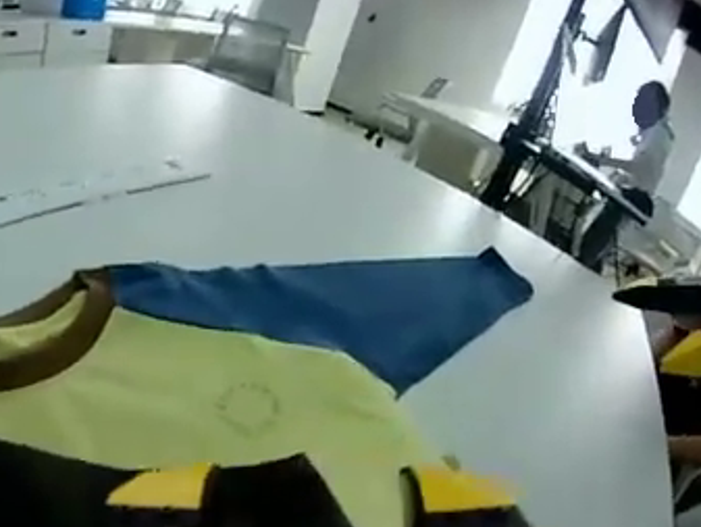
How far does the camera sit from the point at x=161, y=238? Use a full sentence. The z-distance from the camera to the point at x=161, y=238 is 33.7 cm.
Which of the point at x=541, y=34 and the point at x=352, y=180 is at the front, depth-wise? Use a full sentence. For the point at x=541, y=34 versus the point at x=352, y=180, closer to the camera is the point at x=352, y=180.
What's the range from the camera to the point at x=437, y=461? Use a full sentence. The range from the camera to the point at x=437, y=461 is 24.0 cm.
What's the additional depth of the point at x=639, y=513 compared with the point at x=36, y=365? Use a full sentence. The point at x=639, y=513 is more remote from the camera than the point at x=36, y=365 by 6.4 cm.
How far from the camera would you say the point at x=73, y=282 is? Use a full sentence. The distance between the lens and the point at x=73, y=282 is 24.9 cm.
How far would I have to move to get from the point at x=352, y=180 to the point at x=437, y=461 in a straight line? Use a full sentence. Between the point at x=352, y=180 and the point at x=437, y=461, the distance is 44.8 cm.
